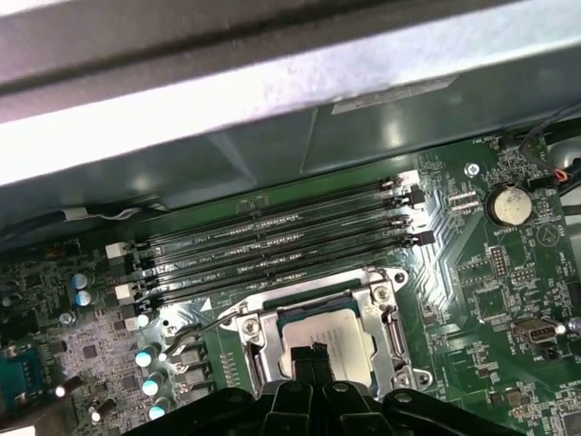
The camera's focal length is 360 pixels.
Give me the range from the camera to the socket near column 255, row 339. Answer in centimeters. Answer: roughly 18.7 centimeters
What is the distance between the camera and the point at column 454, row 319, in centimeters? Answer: roughly 19.2 centimeters
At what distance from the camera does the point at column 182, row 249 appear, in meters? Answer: roughly 0.189 meters
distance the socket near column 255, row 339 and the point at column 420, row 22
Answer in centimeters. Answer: roughly 17.1 centimeters
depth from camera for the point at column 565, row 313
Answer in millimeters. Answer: roughly 192 millimeters
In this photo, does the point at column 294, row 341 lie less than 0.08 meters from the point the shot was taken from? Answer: no
